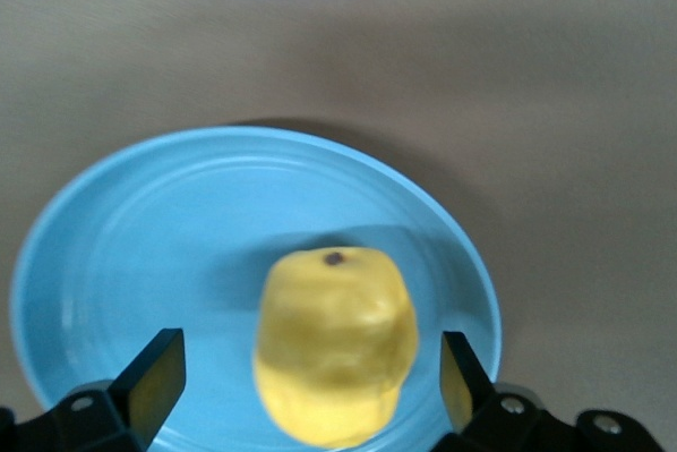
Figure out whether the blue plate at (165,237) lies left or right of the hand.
left
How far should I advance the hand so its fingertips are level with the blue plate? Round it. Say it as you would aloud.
two centimetres
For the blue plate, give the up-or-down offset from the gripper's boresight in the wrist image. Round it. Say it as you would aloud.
up four centimetres
